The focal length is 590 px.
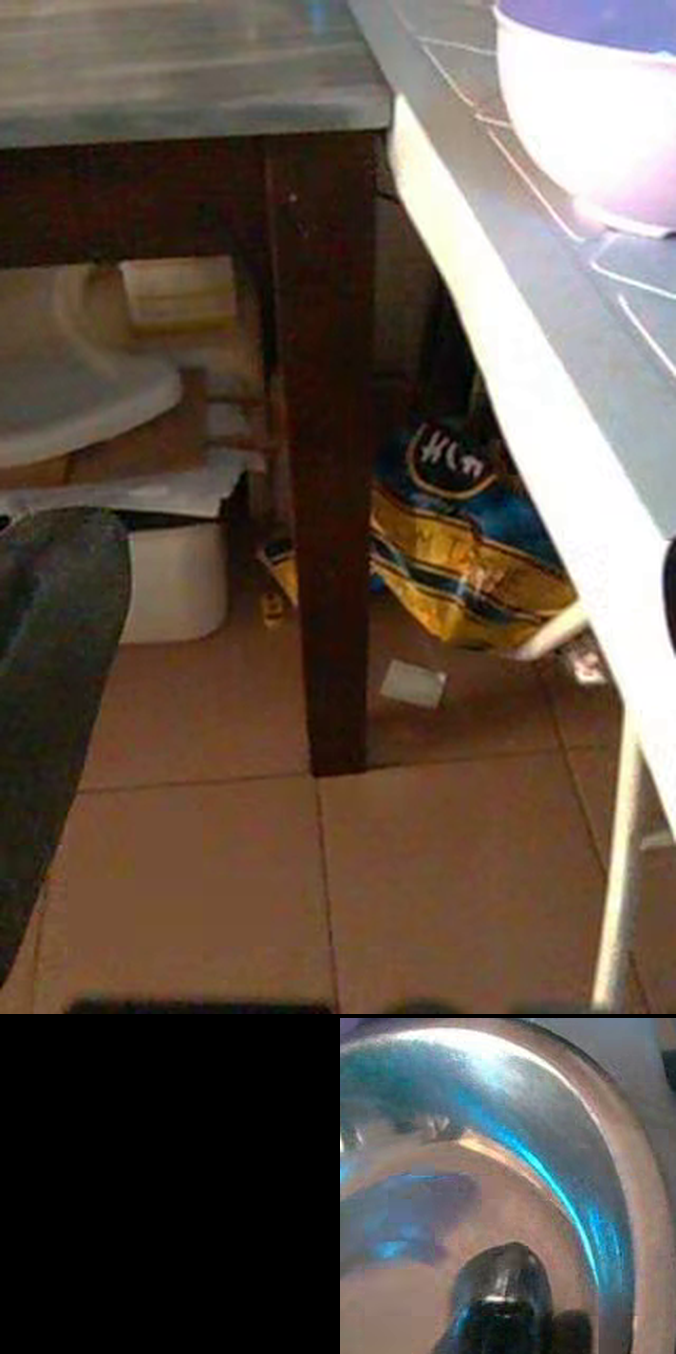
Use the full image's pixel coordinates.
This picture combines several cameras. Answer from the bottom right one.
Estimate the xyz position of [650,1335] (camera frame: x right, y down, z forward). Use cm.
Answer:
(1.7, 1.8, 6.9)

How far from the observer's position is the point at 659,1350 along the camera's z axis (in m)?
0.068

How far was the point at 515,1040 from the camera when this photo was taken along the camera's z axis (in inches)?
4.57

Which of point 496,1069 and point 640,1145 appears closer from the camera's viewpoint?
point 640,1145

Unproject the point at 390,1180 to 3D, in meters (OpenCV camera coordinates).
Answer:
(-0.029, -0.001, 0.153)

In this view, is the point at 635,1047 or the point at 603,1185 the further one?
the point at 635,1047

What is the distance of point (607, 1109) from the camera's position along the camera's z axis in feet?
0.319

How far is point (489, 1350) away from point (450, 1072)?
78mm

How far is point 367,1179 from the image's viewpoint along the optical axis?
0.156 meters

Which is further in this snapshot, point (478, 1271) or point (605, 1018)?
point (605, 1018)

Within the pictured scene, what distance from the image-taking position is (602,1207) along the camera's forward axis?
10.0 cm

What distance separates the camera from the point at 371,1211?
15.3 cm

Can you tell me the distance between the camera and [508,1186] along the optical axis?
0.431ft

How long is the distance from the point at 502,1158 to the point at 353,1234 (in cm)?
4.6

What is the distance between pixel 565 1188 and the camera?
11.6 cm

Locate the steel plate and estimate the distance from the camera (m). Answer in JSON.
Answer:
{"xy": [377, 1261], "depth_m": 0.147}
